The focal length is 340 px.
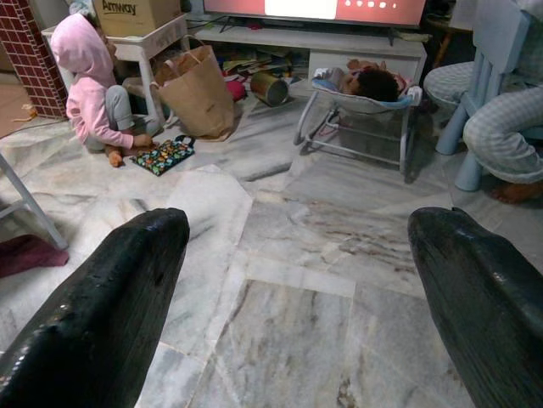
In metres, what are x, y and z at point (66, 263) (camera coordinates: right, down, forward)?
(-0.608, 0.189, 1.031)

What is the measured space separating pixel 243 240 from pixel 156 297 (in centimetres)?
102.1

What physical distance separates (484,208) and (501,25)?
1.890 feet

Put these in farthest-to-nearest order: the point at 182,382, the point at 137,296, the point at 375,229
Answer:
the point at 375,229
the point at 182,382
the point at 137,296

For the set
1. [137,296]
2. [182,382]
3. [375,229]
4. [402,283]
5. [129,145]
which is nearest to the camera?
[137,296]

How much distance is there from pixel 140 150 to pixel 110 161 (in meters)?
0.122

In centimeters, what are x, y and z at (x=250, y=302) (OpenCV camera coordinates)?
(-5.2, 27.3, 93.3)

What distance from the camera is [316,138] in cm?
153.5

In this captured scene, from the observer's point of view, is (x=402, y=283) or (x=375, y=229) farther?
(x=375, y=229)

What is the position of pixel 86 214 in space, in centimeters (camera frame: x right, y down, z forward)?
(-63.4, 4.8, 118.9)

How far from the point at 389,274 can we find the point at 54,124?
5.325 feet

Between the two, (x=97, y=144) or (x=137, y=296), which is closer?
(x=137, y=296)

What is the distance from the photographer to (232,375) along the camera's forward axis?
31.41 inches

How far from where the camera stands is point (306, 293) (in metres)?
0.951

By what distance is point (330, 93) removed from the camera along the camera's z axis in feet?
3.772

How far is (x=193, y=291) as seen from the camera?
37.74 inches

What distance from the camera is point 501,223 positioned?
3.759 feet

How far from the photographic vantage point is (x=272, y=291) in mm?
954

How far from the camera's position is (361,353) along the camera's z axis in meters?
0.832

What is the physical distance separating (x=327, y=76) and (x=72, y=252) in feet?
3.584

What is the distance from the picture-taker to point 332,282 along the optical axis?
97.5cm

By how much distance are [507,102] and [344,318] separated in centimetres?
79.2

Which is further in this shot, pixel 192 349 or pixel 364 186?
pixel 364 186
